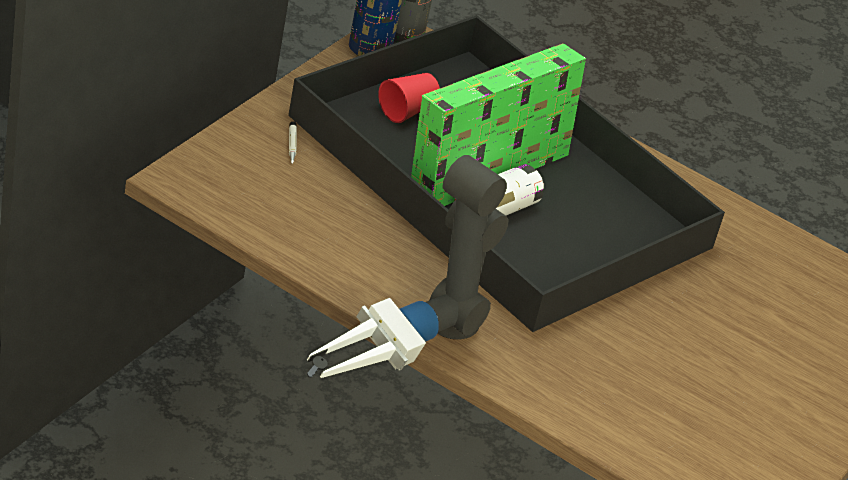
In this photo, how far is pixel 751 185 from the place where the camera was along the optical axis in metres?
5.112

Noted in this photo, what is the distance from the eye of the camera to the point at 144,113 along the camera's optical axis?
390.1 centimetres

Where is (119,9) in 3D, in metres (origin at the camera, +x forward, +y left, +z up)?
(3.665, 0.493, 0.373)

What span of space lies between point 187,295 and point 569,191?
1021 millimetres

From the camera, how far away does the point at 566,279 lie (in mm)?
3494

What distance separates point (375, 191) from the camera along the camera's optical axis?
11.746 feet

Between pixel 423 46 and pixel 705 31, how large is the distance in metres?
1.888

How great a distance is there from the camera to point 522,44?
5389mm

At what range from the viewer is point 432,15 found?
17.775ft

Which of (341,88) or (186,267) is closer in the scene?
(341,88)

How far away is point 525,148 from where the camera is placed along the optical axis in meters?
3.642

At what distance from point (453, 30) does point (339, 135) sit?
0.365 metres

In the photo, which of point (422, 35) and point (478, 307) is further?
point (422, 35)

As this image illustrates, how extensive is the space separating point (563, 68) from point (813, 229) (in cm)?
158.4

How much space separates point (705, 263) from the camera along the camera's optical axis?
3589 mm

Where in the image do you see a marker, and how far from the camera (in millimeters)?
[292, 140], 3629 millimeters

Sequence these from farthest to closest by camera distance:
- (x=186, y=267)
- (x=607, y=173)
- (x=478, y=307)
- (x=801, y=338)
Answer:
(x=186, y=267)
(x=607, y=173)
(x=801, y=338)
(x=478, y=307)

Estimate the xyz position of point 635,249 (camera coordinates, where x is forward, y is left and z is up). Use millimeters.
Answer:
(3580, -334, -15)
